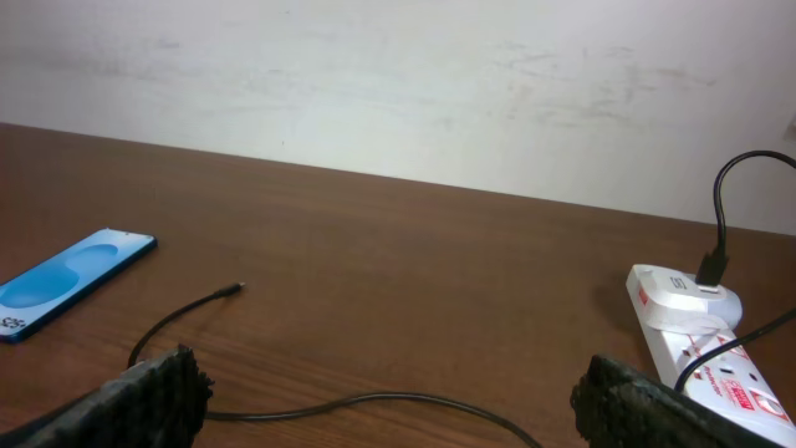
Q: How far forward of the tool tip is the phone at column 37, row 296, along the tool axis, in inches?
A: 8.6in
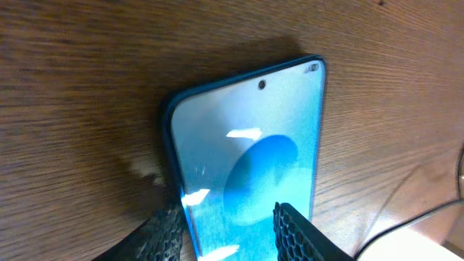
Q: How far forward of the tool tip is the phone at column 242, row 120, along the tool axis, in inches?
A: 0.5in
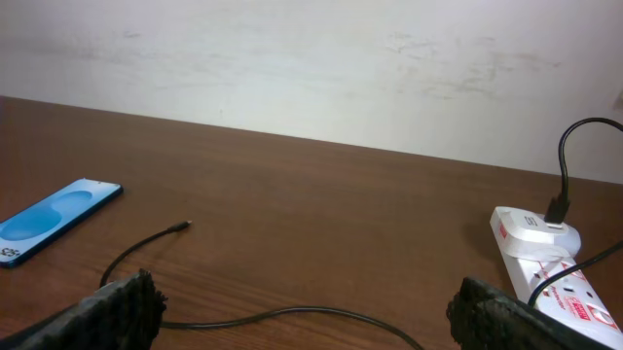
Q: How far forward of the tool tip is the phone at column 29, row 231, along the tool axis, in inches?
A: 8.6in
